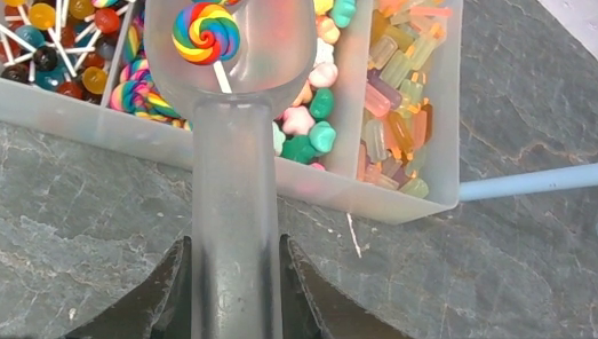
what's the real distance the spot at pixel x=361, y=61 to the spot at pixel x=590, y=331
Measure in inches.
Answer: Best guess: 11.3 in.
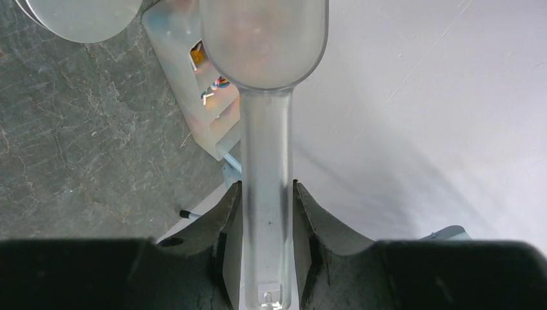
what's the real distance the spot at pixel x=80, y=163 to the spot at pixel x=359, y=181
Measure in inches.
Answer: Best guess: 25.3 in.
